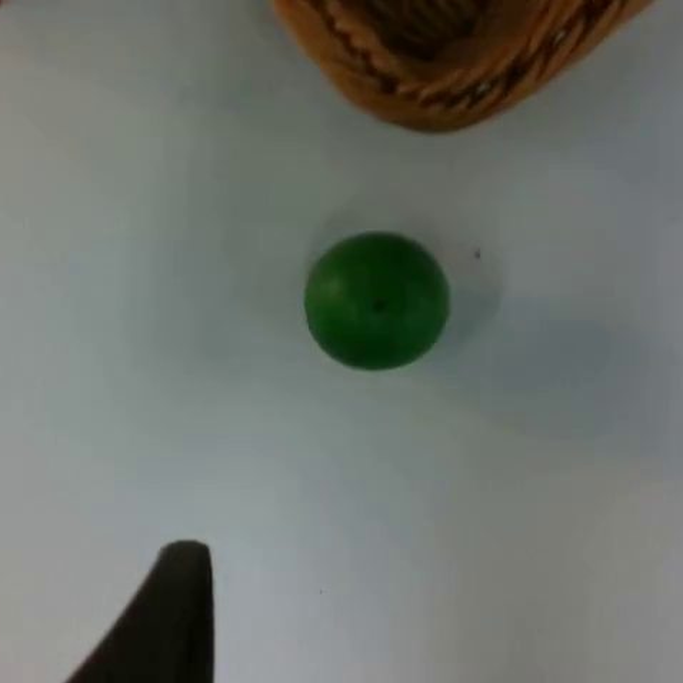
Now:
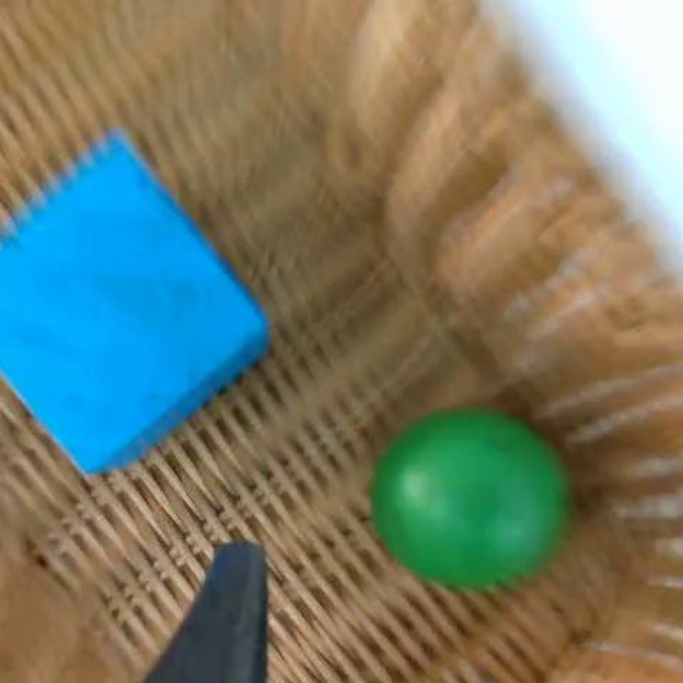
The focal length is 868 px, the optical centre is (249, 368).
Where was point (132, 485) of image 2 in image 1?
out of view
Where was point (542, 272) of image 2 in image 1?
out of view
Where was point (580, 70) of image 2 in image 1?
out of view
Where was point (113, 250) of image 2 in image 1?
out of view
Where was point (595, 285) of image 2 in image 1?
out of view
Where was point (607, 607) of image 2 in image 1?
out of view
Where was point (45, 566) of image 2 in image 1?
out of view
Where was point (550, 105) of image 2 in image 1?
out of view
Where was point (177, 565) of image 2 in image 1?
out of view
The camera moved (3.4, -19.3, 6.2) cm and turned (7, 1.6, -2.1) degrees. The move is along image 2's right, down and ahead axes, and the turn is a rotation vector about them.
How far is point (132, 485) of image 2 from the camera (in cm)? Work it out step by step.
Match in image 1: out of view, so can't triangulate
Estimated depth ~ 23.3 cm
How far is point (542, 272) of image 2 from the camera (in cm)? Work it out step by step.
Match in image 1: out of view, so can't triangulate
Estimated depth ~ 20.2 cm
